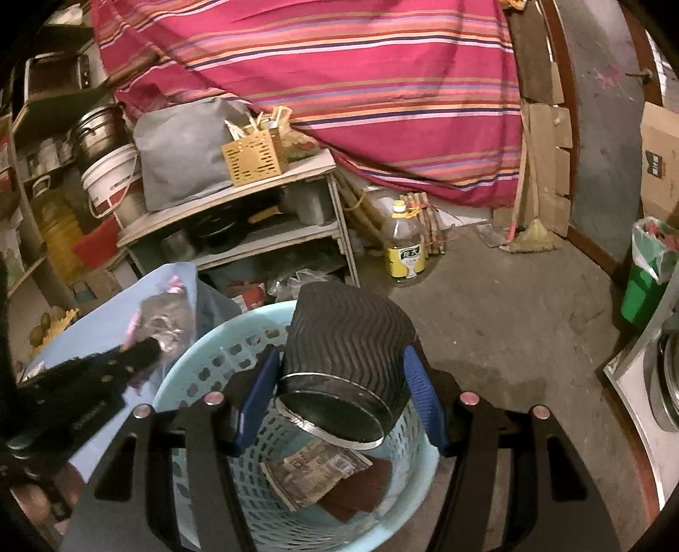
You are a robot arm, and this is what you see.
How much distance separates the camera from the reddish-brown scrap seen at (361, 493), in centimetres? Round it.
The camera is 27 cm from the reddish-brown scrap seen at (361, 493).
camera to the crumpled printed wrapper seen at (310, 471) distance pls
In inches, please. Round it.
It's 11 in away.
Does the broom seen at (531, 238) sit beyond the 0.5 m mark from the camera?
yes
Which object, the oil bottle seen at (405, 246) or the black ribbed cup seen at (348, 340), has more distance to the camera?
The oil bottle is the farther one.
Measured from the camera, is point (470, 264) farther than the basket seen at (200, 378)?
yes
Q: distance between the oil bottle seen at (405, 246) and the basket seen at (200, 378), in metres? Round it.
Estimated: 0.86 m.
